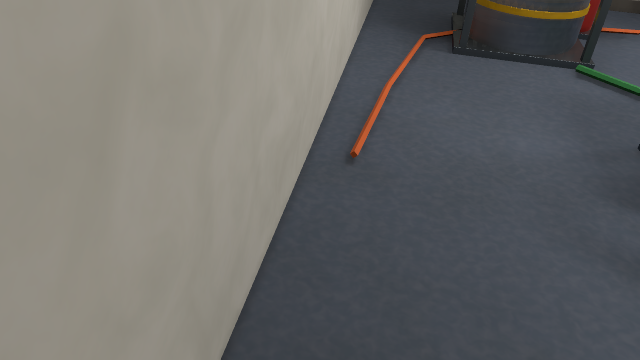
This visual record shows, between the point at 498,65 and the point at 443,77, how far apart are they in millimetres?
588

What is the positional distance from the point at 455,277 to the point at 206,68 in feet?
4.597

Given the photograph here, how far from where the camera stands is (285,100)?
209.3cm

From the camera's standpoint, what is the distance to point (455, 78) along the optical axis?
12.741 ft

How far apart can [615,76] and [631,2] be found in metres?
2.160

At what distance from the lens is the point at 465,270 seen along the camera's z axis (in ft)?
7.165

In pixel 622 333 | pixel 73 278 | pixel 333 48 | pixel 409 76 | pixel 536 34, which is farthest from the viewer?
pixel 536 34

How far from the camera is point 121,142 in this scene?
88.6 centimetres

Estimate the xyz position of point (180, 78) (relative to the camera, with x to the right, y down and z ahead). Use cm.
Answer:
(-28.5, -20.8, 107.8)

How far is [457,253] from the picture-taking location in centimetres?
226.9

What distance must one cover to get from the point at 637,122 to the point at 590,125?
36.0cm

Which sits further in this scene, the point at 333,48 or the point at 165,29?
the point at 333,48

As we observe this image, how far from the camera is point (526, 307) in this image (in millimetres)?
2033

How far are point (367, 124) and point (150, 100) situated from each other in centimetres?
217.7

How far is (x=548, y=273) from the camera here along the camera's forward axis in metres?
2.201

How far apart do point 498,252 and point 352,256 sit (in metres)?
0.645

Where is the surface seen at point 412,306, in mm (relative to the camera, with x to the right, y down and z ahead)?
(351, 480, 2001)

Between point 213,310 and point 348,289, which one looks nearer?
point 213,310

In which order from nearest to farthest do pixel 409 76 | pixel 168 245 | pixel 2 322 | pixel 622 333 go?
1. pixel 2 322
2. pixel 168 245
3. pixel 622 333
4. pixel 409 76

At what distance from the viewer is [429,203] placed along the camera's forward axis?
8.400ft

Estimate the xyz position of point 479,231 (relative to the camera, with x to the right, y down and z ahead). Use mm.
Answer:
(728, 235, 2404)

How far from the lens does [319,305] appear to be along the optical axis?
197.5 cm

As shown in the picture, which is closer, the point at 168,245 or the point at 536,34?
the point at 168,245
